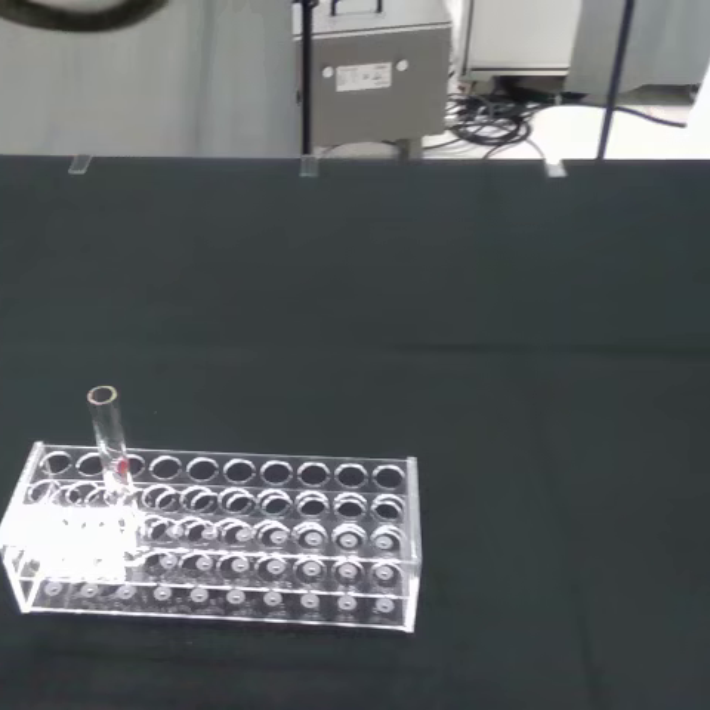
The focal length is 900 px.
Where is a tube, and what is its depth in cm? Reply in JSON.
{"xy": [110, 434], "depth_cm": 53.5}
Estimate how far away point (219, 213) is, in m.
0.95
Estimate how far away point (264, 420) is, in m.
0.71
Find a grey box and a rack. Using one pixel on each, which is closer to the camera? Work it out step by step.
Grey box: pixel (379, 70), depth: about 215.8 cm
Rack: pixel (215, 537), depth: about 58.8 cm
Depths: 58.8 < 215.8
Answer: rack
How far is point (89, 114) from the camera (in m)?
1.38
